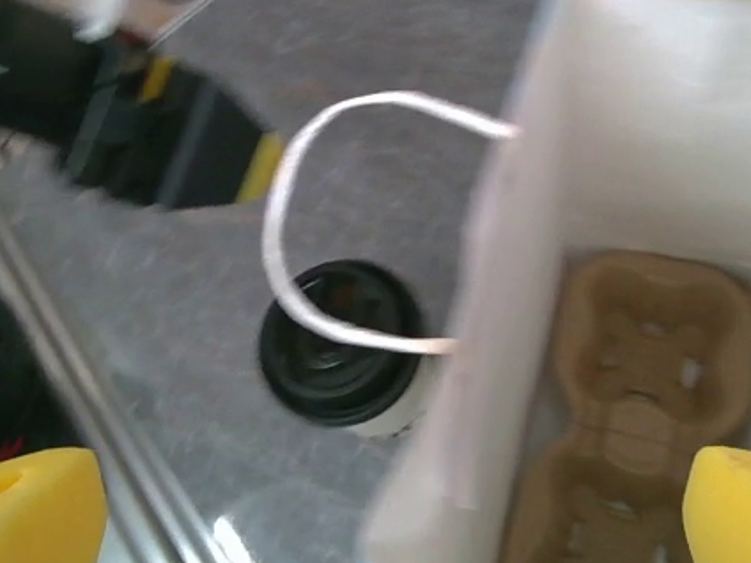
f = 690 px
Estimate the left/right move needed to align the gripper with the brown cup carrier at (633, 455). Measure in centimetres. Right by 12.5 cm.
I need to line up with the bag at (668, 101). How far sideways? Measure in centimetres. Right by 10.8 cm.
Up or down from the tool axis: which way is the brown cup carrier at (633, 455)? Down.
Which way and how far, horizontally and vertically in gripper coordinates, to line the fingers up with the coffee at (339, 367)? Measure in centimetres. Left by 2.6 cm; down by 14.0 cm.
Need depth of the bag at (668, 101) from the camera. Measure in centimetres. 27.1 cm.
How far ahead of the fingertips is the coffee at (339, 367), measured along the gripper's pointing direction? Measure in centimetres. 20.4 cm.
